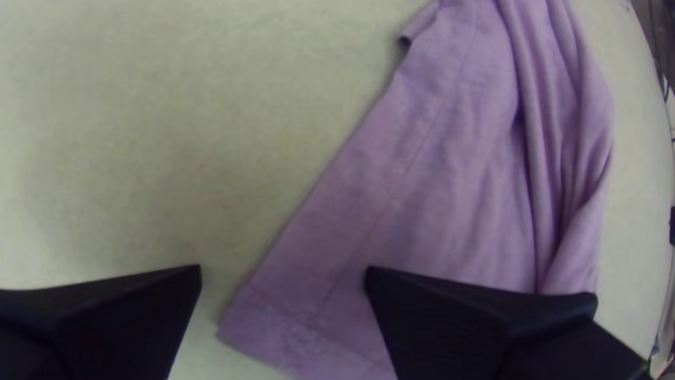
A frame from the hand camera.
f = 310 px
Measured from the camera, the spot at (x=190, y=311) is 9 cm away.
Of the spot at (x=145, y=82) and the spot at (x=532, y=174), the shallower in depth is the spot at (x=145, y=82).
The photo places the spot at (x=175, y=37) at a depth of 11 cm.
Straight-line distance, the spot at (x=145, y=82) to the t-shirt at (x=428, y=190): 13 cm.
The range from the camera to the t-shirt at (x=428, y=190) is 12 cm.
The spot at (x=307, y=109) appears at a camera distance of 12 cm.
The distance between the lens and the spot at (x=366, y=27) is 13 cm.
The camera sees the spot at (x=493, y=207) at a depth of 13 cm.
